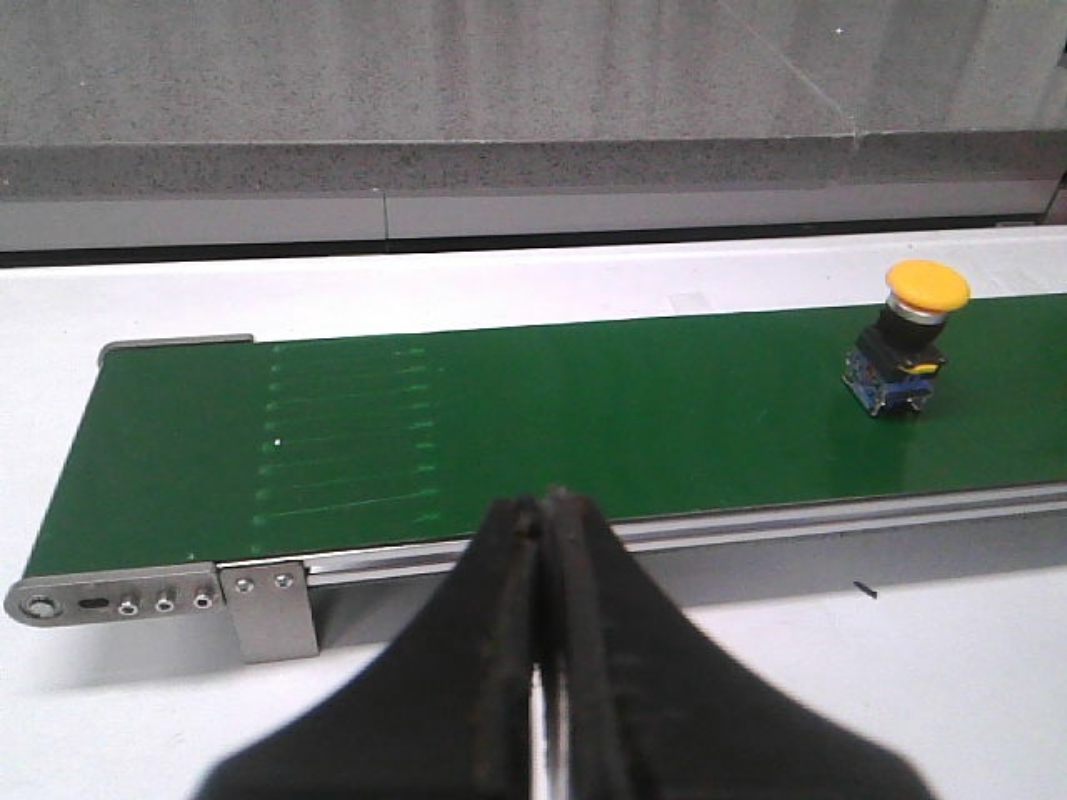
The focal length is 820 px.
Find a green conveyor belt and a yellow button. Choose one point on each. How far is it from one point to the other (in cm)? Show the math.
Green conveyor belt: pixel (217, 450), depth ~ 38.7 cm
Yellow button: pixel (924, 284), depth ~ 39.8 cm
Gap in the image plane ~ 34.7 cm
Depth gap = 39.8 - 38.7 = 1.1 cm
Total distance = sqrt(gap in the image plane**2 + depth gap**2) = sqrt(34.7**2 + 1.1**2) = 34.7 cm
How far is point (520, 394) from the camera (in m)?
0.429
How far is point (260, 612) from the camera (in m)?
0.357
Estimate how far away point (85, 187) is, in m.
0.584
